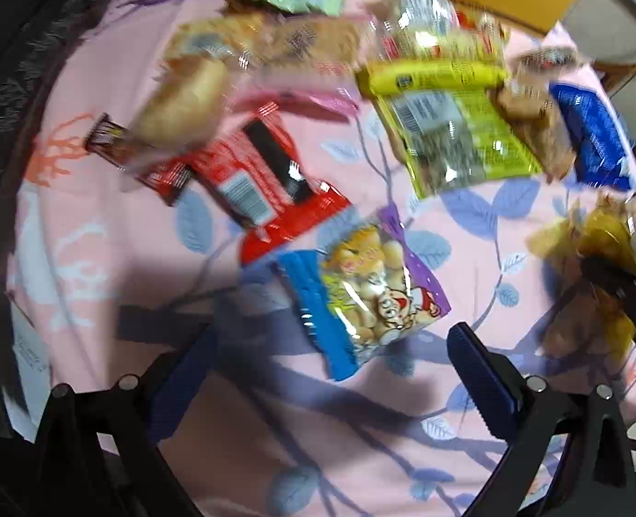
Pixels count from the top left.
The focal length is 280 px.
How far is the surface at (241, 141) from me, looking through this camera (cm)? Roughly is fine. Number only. 14
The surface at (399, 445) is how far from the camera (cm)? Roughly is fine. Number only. 14
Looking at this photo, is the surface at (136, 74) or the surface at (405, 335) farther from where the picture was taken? surface at (136, 74)
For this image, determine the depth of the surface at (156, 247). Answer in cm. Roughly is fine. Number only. 16
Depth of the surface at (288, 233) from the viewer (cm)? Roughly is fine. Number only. 14
